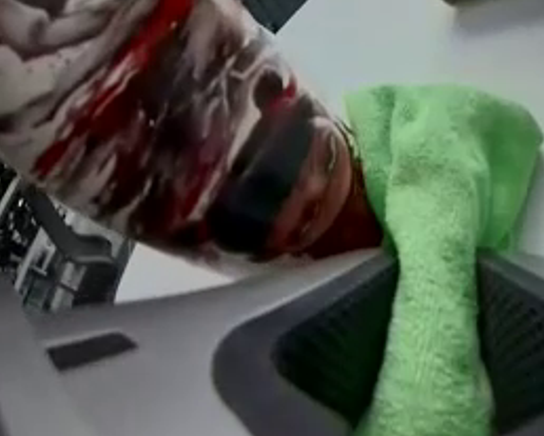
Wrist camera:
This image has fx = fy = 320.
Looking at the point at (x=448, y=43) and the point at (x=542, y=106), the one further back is the point at (x=448, y=43).
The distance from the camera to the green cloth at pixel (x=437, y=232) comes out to 9 cm.
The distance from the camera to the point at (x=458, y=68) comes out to 17 cm.
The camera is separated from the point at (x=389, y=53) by 24 cm.
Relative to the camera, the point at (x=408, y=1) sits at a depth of 26 cm.
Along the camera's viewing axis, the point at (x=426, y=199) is 10 cm out.
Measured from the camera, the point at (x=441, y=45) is 19 cm away.
